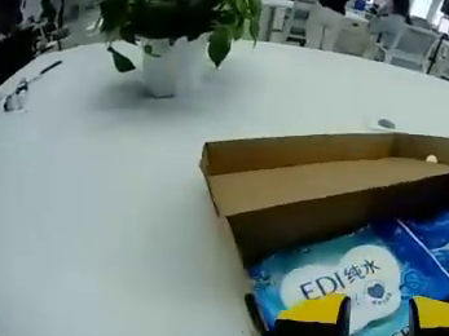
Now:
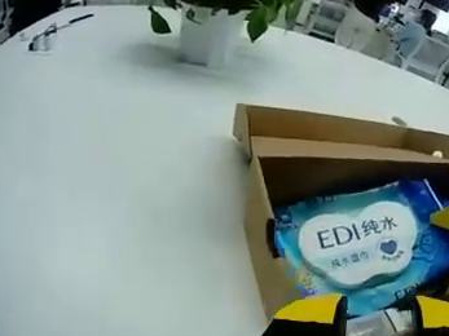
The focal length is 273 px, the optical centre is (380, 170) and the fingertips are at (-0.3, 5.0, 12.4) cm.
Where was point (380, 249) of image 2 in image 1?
[367, 294]
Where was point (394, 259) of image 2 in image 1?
[384, 302]
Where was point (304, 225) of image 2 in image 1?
[284, 280]
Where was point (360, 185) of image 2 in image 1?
[338, 229]
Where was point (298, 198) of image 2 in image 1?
[273, 251]
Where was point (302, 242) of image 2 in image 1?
[284, 297]
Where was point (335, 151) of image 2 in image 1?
[312, 188]
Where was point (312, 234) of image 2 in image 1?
[294, 288]
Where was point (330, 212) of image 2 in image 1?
[310, 263]
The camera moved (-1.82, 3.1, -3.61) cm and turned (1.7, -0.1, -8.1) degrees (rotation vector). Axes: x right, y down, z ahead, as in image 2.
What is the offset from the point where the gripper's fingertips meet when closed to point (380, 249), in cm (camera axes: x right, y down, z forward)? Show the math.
Same point in image 1: (367, 294)
Lens distortion: too large to triangulate
Estimated depth ≈ 23.7 cm
Right of the camera ≈ 0.0 cm
Down from the camera ≈ 7.1 cm
From the fingertips = (right, down, depth) - fingertips = (0.0, 7.1, 23.7) - (-0.3, 5.0, 12.4) = (0.3, 2.1, 11.3) cm
Would the fingertips close on that exact spot? no
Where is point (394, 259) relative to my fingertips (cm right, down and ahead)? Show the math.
Same point in image 1: (384, 302)
Lens distortion: too large to triangulate
Estimated depth ≈ 23.5 cm
Right of the camera ≈ 1.2 cm
Down from the camera ≈ 7.9 cm
From the fingertips = (right, down, depth) - fingertips = (1.2, 7.9, 23.5) - (-0.3, 5.0, 12.4) = (1.5, 2.9, 11.1) cm
Would the fingertips close on that exact spot? no
